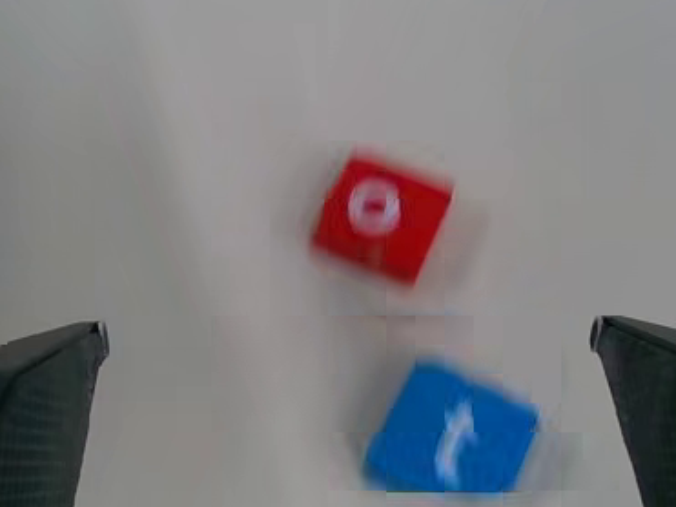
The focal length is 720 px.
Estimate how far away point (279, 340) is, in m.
0.188
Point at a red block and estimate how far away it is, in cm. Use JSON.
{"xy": [383, 214], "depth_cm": 20.5}
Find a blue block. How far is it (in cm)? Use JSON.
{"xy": [456, 436], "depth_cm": 16.9}
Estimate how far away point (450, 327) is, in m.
0.189
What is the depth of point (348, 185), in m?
0.211
